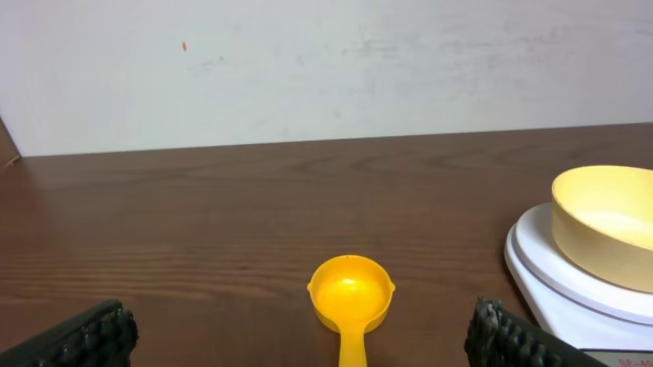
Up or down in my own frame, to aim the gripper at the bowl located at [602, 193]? down
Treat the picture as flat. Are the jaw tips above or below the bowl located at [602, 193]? below
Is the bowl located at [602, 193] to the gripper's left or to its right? right
